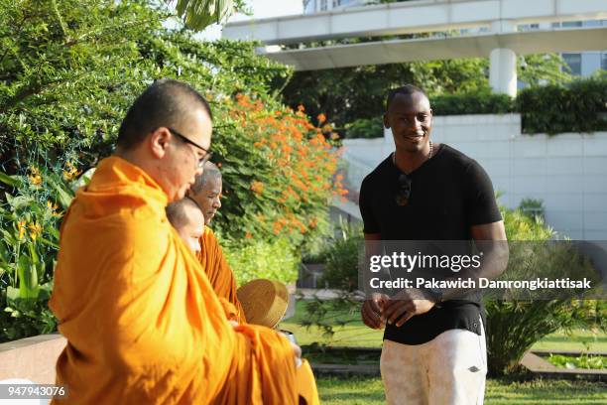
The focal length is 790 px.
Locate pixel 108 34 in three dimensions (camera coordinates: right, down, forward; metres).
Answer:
(-1.86, -1.61, 7.52)

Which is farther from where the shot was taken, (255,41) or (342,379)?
(255,41)

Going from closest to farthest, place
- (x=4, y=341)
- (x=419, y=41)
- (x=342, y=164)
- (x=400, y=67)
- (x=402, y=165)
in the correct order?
(x=402, y=165)
(x=4, y=341)
(x=342, y=164)
(x=419, y=41)
(x=400, y=67)

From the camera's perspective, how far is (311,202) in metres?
14.6

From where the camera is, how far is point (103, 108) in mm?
7242

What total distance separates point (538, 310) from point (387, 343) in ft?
15.0

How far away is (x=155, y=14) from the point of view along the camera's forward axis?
27.0 ft

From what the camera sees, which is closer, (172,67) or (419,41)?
(172,67)

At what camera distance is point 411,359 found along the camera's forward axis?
3.80 metres

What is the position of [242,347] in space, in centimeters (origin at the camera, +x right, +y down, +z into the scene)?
(-19, 45, 245)

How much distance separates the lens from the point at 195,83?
28.7 feet

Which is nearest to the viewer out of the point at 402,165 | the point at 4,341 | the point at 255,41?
the point at 402,165

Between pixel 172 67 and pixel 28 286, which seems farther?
pixel 172 67

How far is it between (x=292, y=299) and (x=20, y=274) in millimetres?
6662

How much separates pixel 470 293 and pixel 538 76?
31754 millimetres

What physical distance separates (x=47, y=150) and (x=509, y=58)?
68.1 ft

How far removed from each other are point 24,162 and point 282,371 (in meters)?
6.13

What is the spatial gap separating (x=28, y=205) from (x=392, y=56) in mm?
21595

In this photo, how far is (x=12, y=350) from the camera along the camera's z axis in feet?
16.8

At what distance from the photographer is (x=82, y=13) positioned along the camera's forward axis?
7.31 m

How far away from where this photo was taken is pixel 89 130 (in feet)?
23.7

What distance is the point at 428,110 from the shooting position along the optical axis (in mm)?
3918

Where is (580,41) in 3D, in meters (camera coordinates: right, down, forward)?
(8.89, -5.17, 25.22)
